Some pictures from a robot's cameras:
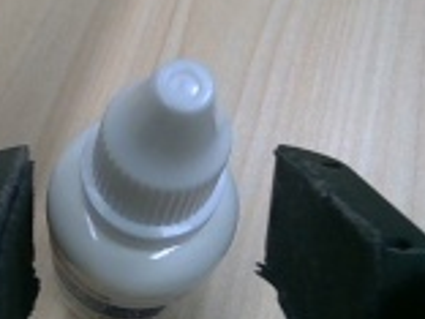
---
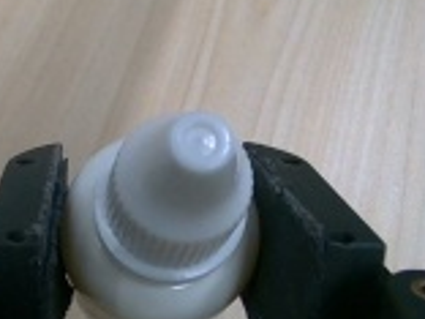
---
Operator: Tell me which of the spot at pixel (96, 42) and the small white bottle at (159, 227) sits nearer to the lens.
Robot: small white bottle at (159, 227)
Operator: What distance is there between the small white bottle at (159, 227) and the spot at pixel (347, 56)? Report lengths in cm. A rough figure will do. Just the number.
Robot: 15
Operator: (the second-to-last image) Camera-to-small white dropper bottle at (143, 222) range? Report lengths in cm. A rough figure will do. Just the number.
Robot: 7
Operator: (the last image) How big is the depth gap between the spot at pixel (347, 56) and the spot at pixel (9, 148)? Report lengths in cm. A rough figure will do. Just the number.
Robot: 4
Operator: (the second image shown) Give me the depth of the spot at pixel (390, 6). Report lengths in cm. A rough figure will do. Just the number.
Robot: 23
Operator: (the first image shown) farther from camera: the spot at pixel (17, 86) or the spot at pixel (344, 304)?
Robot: spot at pixel (17, 86)
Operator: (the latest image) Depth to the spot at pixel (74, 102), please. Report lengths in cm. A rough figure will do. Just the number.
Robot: 19
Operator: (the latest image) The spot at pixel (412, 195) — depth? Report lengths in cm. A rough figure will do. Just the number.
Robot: 20
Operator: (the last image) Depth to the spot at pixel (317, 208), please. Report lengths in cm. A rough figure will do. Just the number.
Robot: 9
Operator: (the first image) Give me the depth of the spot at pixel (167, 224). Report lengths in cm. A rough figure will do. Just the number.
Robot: 7
